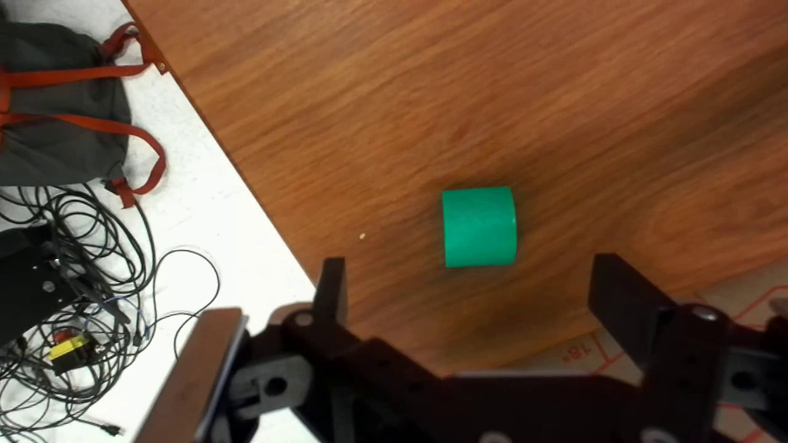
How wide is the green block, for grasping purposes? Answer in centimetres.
2.9 cm
